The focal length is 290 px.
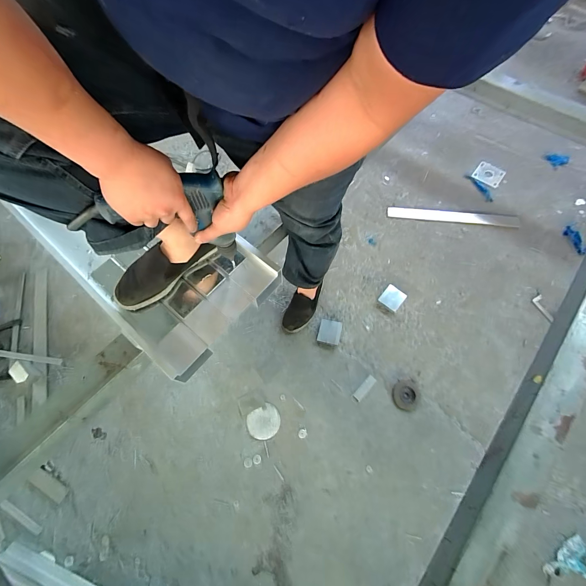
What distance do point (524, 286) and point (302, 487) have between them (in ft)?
3.808

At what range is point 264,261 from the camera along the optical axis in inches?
26.56

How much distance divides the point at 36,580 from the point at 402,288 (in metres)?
1.594

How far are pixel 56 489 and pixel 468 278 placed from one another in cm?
172.5

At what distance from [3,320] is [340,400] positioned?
144.8cm

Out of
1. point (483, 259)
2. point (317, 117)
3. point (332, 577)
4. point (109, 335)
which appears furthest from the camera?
point (483, 259)

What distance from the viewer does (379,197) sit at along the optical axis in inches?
54.90

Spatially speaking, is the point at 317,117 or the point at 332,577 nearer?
the point at 317,117

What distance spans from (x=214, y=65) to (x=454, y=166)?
159.0cm

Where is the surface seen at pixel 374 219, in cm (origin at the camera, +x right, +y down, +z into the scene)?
(37.0, -33.9, 136.4)

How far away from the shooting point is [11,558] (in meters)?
0.857

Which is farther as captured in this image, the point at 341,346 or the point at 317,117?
the point at 341,346

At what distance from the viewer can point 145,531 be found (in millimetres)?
910

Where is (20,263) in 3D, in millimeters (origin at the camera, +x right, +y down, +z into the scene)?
(-1277, -141, 1311)

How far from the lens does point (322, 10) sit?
177 millimetres

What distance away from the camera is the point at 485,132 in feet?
5.228

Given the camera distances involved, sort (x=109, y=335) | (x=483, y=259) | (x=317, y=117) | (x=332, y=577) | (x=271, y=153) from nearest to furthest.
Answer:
(x=317, y=117) < (x=271, y=153) < (x=332, y=577) < (x=109, y=335) < (x=483, y=259)

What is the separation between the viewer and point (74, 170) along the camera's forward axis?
352 mm

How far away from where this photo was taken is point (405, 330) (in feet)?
3.843

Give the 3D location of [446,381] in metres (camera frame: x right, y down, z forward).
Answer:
(0.549, 0.319, 1.084)

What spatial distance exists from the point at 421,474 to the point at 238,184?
1.062 m

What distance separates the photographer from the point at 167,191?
0.381 meters

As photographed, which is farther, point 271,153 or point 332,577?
point 332,577
